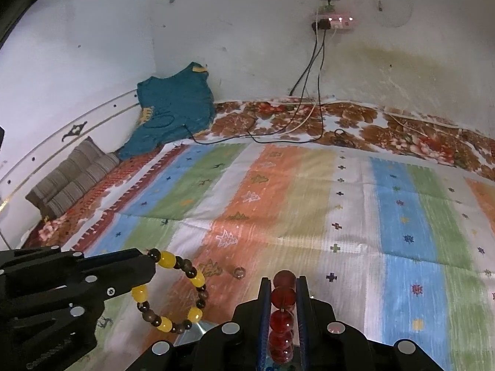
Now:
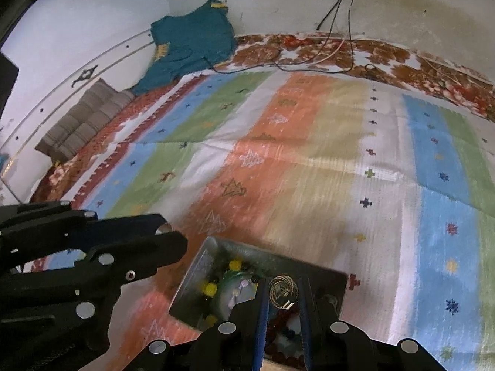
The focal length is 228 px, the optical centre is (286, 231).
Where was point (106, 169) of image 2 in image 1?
[93, 236]
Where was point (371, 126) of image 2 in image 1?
[338, 199]
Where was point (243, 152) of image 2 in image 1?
[219, 232]
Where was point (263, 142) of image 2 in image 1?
[237, 222]
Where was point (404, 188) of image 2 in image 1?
[368, 259]
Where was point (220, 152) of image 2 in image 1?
[198, 232]
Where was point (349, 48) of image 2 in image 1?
[319, 113]
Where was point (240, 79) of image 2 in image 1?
[217, 152]
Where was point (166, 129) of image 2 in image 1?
[148, 202]
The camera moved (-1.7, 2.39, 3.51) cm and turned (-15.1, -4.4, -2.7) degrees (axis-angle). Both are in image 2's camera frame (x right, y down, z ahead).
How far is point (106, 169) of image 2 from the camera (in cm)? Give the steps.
In image 1: (93, 236)
Lens distortion: too large to triangulate
Estimated depth ≈ 39.0 cm
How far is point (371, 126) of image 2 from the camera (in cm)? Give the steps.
In image 1: (338, 199)
Lens distortion: too large to triangulate
Estimated depth ≈ 39.5 cm
